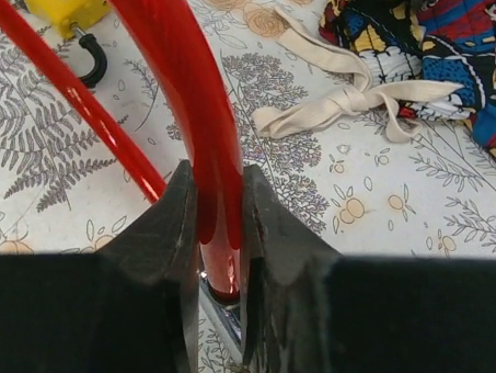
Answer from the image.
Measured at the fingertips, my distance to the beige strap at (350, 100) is 15 cm.
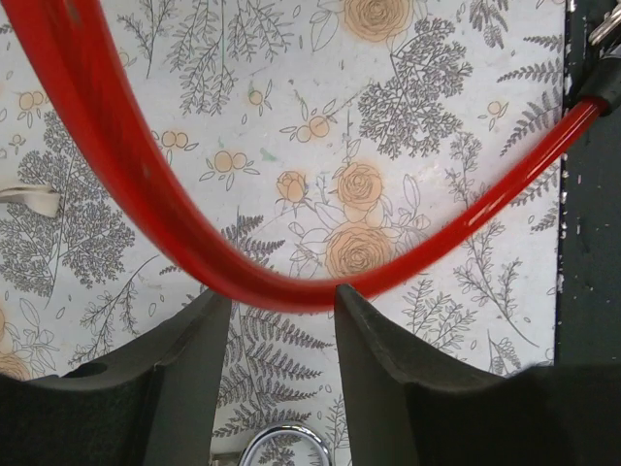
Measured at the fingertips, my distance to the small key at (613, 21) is 25 cm.
